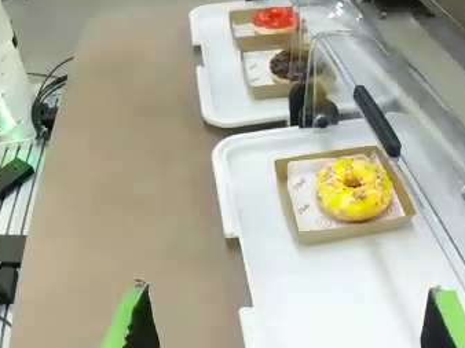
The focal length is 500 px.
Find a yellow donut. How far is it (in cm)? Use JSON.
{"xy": [355, 190], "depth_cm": 58.3}
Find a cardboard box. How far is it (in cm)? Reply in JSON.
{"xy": [380, 224], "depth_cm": 56.6}
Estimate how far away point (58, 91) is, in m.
1.05
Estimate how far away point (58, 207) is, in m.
0.64
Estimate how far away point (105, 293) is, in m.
0.53
